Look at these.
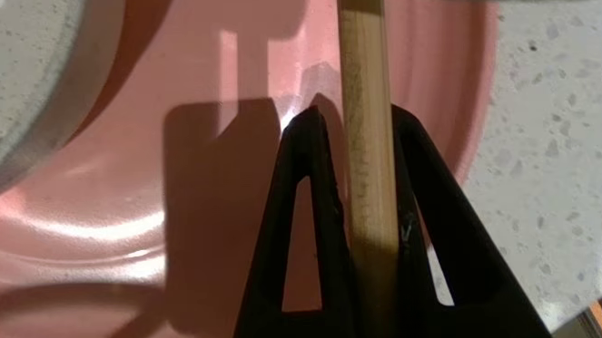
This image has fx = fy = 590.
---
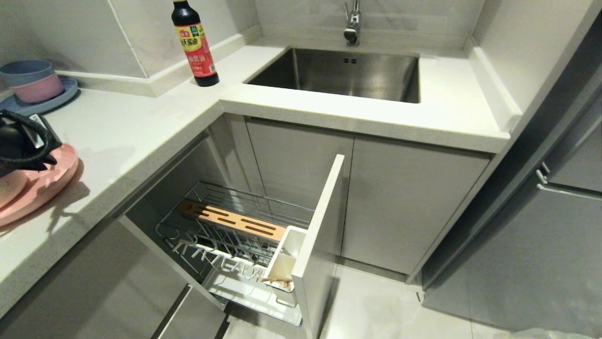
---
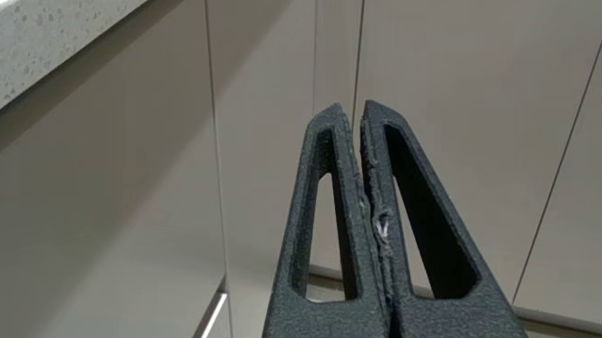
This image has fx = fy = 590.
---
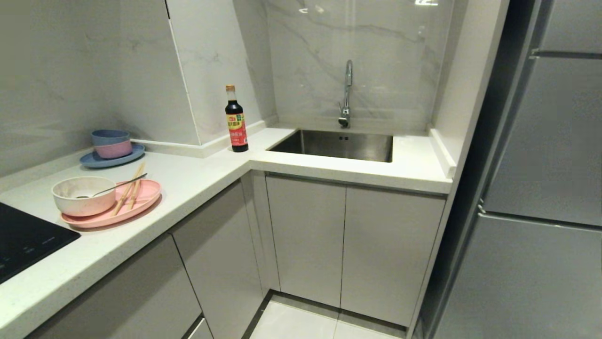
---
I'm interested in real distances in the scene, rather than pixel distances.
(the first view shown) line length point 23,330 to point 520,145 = 149 millimeters
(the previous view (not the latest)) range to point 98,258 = 363 millimeters
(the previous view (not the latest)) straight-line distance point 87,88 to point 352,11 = 544 millimeters
